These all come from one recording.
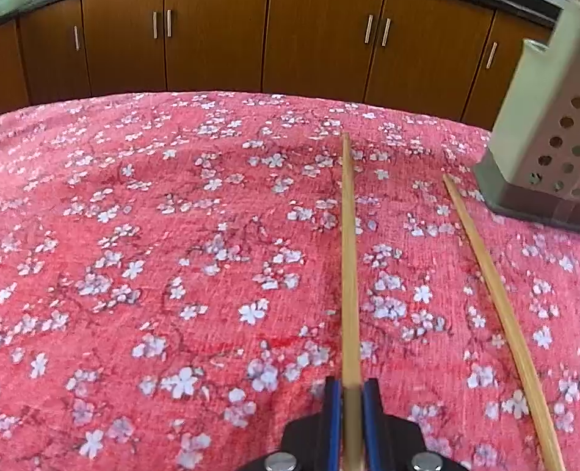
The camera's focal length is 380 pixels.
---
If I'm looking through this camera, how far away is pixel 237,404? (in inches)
4.6 inches.

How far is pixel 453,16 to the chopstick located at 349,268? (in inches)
50.4 inches.

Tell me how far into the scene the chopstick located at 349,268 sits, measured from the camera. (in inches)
6.3 inches.

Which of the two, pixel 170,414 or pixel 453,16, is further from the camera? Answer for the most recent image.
Pixel 453,16.

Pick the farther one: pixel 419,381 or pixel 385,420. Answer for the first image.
Pixel 419,381.

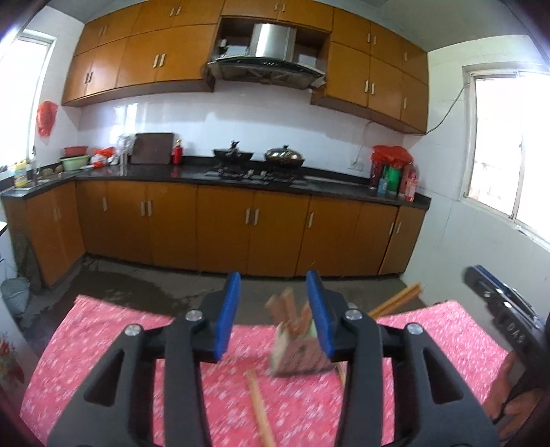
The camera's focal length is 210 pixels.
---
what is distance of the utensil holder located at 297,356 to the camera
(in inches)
11.4 inches.

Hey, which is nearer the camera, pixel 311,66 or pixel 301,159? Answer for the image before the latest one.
Pixel 301,159.

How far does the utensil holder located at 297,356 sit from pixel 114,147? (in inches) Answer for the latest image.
90.7 inches.

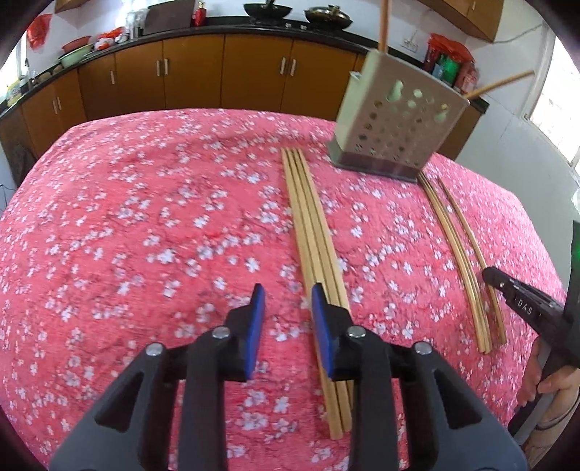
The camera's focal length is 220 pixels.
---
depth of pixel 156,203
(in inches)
6.6 inches.

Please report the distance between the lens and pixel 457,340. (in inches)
5.5 inches.

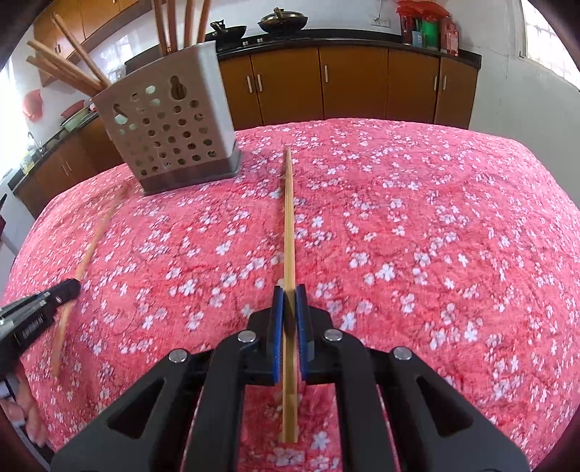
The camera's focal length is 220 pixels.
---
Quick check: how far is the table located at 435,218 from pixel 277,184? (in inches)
5.7 inches.

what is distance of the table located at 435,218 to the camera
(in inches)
6.2 inches.

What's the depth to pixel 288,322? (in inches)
4.4 inches.

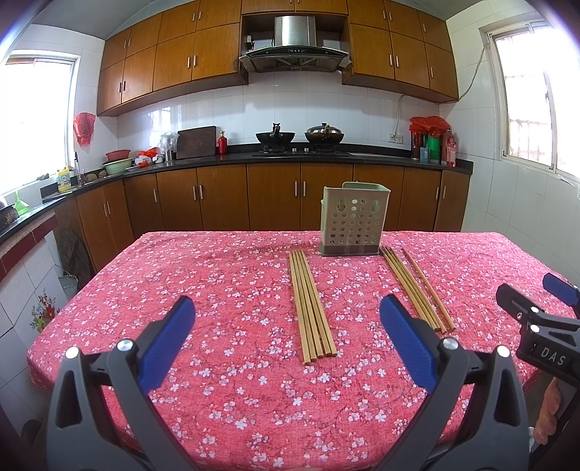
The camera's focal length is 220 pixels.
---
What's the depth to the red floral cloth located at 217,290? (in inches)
13.6 inches.

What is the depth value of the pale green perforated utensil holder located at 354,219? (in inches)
16.7 inches.

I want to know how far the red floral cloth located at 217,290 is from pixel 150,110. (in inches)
97.2 inches.

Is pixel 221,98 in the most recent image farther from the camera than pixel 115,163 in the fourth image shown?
Yes.

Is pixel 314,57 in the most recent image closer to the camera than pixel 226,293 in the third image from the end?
No.

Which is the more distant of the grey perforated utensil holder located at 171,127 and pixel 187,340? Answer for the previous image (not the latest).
The grey perforated utensil holder located at 171,127.

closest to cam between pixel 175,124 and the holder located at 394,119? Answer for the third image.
The holder located at 394,119.

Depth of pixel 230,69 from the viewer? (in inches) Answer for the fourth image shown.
38.5 inches.

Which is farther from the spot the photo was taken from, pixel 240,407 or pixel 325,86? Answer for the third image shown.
Pixel 325,86.

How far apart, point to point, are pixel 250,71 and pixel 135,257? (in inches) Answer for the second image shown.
67.4 inches.

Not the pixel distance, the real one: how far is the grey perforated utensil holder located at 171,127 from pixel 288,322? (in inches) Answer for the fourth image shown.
7.8 inches.

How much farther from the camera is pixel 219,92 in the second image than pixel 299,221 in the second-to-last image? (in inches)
55.3 inches.

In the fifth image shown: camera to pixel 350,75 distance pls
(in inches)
56.9 inches.

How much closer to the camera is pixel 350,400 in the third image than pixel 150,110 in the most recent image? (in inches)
66.3 inches.

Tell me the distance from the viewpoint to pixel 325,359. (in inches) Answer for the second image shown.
12.2 inches.

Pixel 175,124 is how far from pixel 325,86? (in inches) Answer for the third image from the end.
47.3 inches.

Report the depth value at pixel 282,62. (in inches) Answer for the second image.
45.3 inches.

